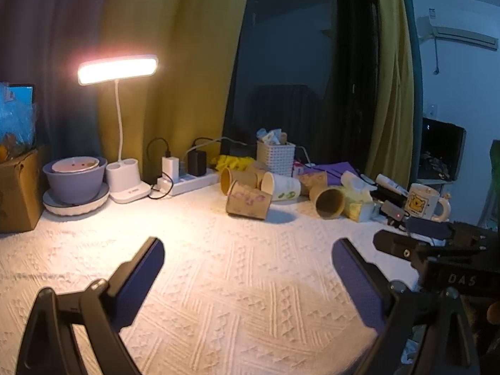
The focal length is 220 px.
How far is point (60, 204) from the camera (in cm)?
33.8
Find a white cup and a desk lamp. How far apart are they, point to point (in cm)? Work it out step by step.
White cup: pixel (282, 187), depth ≈ 50.9 cm
Desk lamp: pixel (126, 186), depth ≈ 47.4 cm
Difference in the image plane ≈ 37.6 cm
Depth difference = 50.9 - 47.4 = 3.5 cm
Distance = √(difference in the image plane² + depth difference²) = √(37.6² + 3.5²) = 37.8 cm
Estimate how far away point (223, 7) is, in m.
0.441
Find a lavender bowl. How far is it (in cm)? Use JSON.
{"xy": [79, 187], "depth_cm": 34.8}
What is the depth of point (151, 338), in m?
0.163
